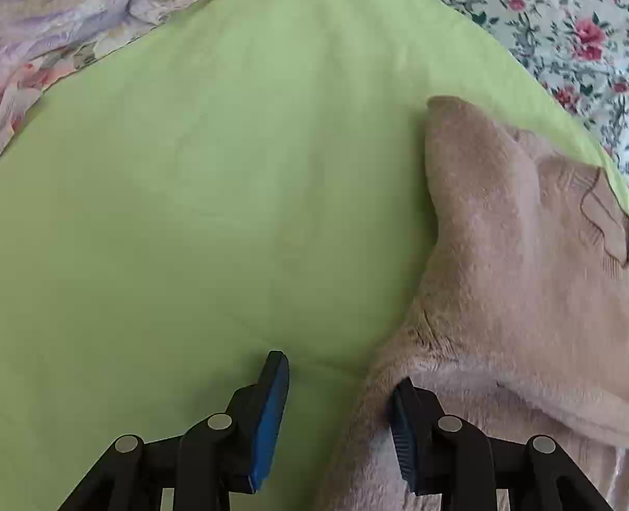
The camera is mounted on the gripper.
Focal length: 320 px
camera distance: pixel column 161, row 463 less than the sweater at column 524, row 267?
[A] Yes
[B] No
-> [A]
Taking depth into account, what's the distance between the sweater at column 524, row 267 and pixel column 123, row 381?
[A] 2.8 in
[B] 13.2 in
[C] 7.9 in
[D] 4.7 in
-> [C]
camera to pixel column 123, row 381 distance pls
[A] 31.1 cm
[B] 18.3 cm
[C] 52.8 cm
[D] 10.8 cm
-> [D]
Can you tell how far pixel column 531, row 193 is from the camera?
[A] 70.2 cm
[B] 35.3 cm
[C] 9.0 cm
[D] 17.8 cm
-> [D]
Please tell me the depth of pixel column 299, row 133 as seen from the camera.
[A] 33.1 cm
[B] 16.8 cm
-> [B]
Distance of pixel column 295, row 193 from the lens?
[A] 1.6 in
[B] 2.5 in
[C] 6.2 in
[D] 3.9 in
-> [C]
